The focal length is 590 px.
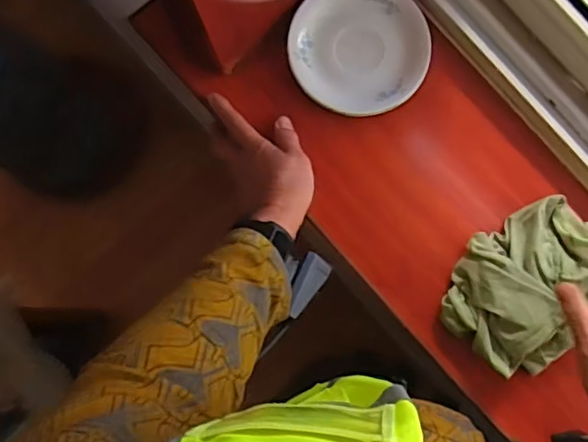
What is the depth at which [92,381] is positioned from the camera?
368mm

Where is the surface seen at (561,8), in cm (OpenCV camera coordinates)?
(26.6, -21.1, 57.1)

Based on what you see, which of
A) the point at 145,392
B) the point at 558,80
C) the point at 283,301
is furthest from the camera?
the point at 558,80

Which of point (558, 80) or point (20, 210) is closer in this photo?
point (558, 80)

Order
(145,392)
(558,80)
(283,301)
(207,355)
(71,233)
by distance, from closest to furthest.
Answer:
(145,392) → (207,355) → (283,301) → (558,80) → (71,233)

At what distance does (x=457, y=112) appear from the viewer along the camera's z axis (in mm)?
605

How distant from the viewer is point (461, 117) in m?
0.60

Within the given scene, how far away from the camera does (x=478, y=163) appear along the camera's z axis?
0.60 metres

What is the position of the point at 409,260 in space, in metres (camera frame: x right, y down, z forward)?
(0.122, 0.042, 0.601)

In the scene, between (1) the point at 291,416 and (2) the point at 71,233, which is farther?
(2) the point at 71,233

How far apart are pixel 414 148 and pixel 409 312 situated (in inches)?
6.74

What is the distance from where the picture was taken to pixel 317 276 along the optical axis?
0.54m

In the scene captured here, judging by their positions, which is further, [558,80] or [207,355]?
[558,80]

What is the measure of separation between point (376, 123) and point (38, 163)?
1.09 meters

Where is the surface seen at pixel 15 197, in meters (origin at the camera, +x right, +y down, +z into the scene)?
(-0.655, -0.053, 1.491)

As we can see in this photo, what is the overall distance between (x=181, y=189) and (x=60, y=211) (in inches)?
11.78

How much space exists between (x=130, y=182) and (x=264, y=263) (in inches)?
43.30

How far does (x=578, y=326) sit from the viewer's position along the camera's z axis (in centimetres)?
46.5

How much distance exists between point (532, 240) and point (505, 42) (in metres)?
0.21

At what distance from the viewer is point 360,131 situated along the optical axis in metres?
0.61

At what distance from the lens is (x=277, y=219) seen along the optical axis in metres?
0.53

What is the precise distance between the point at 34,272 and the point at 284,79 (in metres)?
1.17

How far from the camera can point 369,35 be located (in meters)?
0.63
